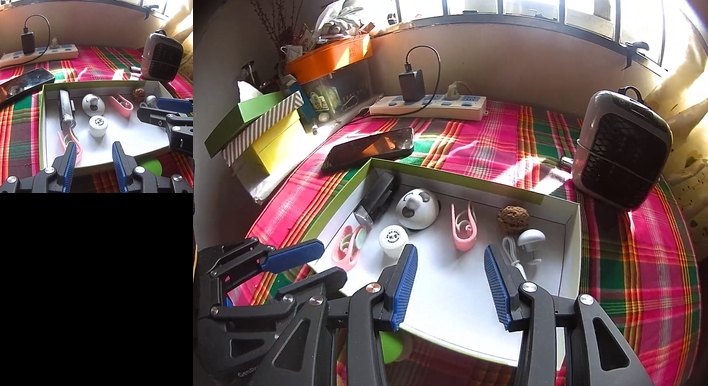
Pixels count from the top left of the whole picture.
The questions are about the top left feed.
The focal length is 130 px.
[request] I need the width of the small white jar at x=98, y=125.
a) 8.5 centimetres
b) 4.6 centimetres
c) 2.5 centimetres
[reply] c
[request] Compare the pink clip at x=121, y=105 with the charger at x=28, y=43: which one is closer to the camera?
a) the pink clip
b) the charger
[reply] a
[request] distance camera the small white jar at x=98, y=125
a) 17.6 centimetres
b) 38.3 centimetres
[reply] a
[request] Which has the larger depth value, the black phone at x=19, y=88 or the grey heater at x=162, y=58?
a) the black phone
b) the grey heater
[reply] b
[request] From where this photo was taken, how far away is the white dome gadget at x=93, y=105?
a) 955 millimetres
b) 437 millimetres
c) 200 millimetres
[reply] c
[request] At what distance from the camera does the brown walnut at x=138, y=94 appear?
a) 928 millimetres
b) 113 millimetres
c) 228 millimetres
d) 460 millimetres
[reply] c
